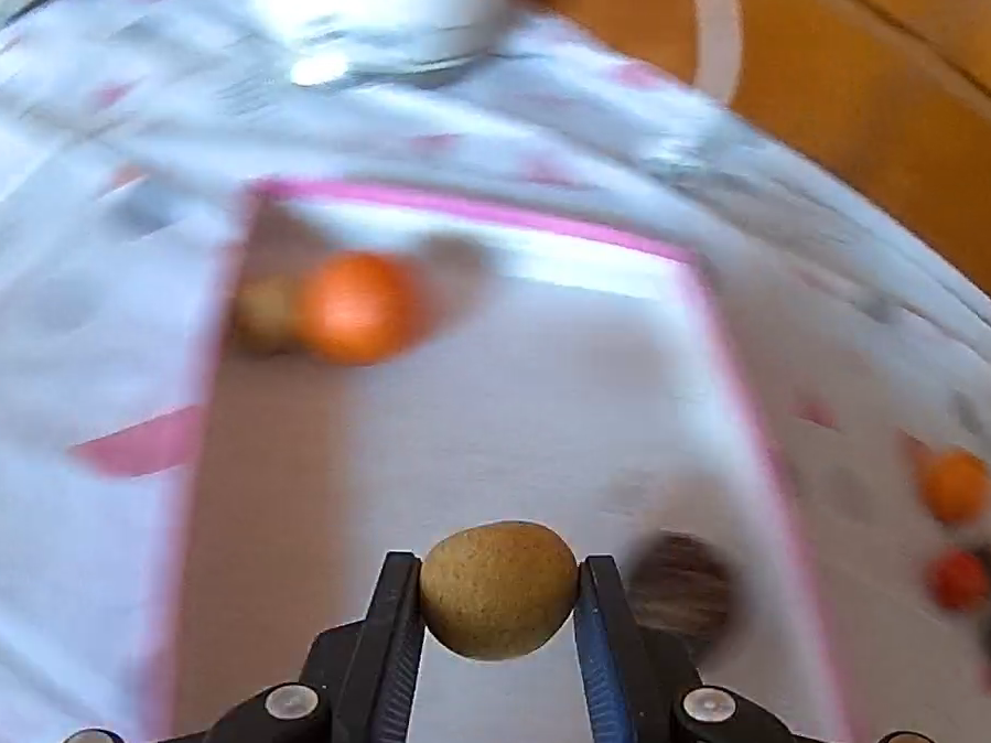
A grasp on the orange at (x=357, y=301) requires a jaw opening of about 0.04 m.
